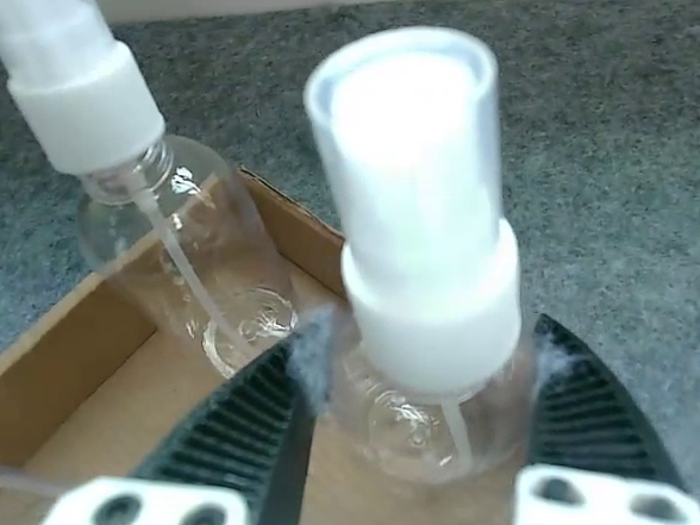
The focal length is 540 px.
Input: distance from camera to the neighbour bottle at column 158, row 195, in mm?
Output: 118 millimeters
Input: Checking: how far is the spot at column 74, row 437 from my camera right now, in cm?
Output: 19.0 centimeters
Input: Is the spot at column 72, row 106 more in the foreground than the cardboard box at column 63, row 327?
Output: Yes
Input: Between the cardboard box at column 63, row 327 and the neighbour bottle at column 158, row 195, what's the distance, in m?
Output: 0.080 meters
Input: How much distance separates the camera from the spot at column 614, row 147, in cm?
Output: 22.5 centimeters
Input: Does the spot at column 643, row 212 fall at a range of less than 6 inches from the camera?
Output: No
